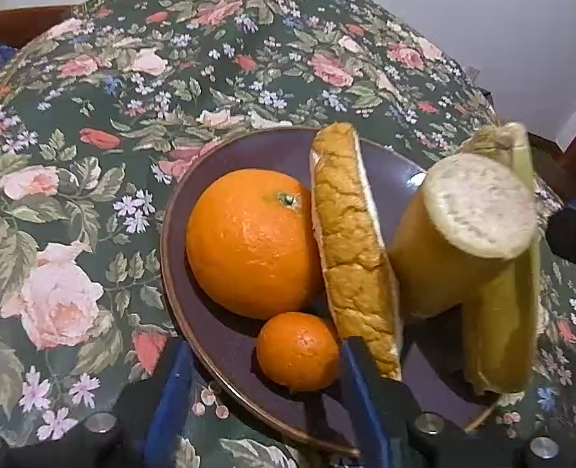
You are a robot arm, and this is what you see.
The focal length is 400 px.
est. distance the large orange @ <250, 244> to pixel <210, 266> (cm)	1.8
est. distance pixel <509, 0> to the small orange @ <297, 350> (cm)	179.6
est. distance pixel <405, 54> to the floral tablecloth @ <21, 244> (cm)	49.9
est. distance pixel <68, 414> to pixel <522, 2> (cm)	191.3
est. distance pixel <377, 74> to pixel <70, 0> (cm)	125.6
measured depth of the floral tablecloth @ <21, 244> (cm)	14.4
